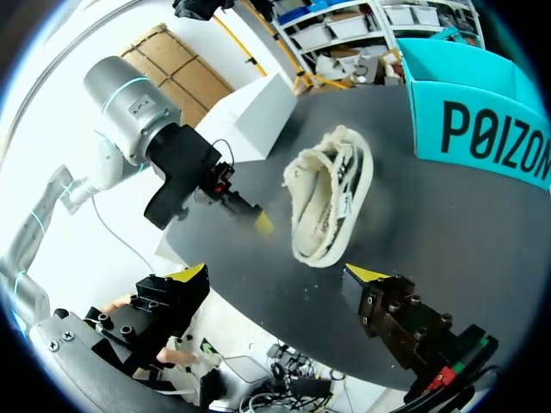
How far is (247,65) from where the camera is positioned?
159.6 centimetres

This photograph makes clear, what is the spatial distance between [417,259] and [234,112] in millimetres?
857

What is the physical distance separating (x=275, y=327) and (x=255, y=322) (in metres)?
0.043

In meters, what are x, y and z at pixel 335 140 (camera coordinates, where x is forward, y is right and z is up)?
(0.265, 0.095, 0.100)

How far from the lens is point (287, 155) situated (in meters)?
0.458

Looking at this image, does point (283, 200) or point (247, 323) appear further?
point (247, 323)

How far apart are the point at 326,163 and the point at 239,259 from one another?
0.268 m

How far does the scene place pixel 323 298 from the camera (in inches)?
9.42

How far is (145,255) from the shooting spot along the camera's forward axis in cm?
126.1

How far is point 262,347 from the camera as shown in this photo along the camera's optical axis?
81.6 cm

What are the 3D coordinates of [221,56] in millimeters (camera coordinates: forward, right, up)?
(1343, -547, 1503)

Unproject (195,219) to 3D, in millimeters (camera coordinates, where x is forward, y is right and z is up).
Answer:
(565, -268, -54)

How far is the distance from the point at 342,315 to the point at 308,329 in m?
0.056

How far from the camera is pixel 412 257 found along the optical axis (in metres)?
0.193

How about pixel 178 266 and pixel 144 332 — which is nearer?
pixel 144 332

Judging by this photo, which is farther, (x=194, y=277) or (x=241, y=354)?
(x=241, y=354)

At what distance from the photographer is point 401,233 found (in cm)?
22.0

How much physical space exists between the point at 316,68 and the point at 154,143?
2.692m

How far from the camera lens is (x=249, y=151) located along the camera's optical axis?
49.4 centimetres

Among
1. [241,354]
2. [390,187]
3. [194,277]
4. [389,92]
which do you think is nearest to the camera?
[194,277]

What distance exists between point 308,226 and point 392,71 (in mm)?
1906

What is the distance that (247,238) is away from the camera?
38.8 centimetres

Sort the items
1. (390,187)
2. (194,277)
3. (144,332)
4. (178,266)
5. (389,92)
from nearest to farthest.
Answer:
(144,332), (194,277), (390,187), (389,92), (178,266)
